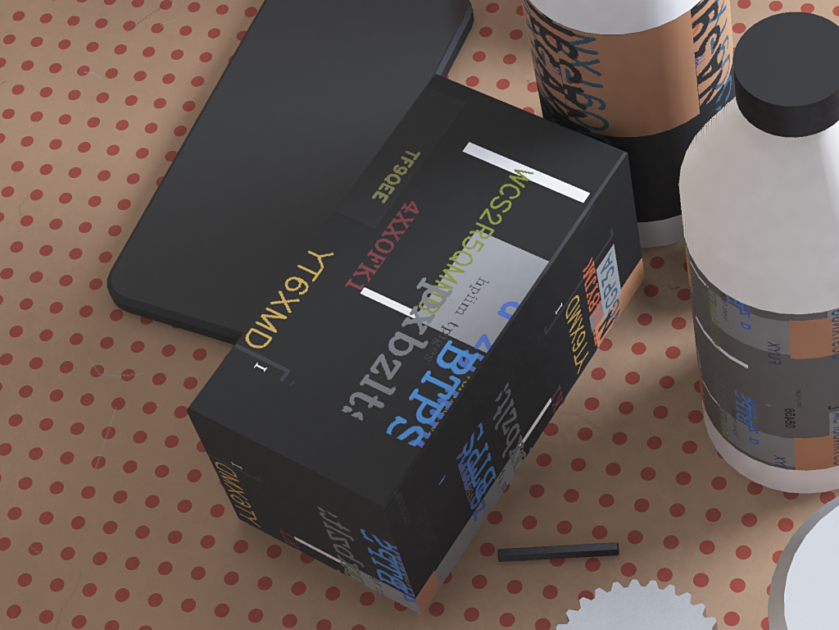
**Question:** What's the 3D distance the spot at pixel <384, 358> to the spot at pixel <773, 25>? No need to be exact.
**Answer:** 16 centimeters.

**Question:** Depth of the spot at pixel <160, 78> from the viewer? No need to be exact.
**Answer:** 84 centimeters.

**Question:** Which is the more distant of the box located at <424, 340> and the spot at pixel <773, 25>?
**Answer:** The box located at <424, 340>.

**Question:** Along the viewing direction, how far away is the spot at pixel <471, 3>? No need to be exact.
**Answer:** 83 centimeters.

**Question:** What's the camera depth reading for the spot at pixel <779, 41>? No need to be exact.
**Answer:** 58 centimeters.

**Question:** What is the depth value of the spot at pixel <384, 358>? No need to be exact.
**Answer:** 67 centimeters.

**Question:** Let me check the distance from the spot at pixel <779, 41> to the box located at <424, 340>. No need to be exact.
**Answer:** 15 centimeters.

